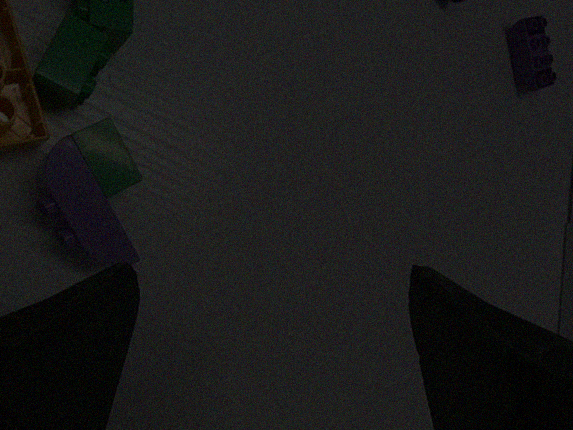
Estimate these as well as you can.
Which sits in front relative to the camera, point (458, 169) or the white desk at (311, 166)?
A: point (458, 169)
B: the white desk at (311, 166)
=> B
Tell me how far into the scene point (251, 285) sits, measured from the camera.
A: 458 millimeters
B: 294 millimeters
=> B
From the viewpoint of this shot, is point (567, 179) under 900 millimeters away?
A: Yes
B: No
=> A
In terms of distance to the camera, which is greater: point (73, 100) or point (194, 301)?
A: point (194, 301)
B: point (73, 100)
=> A
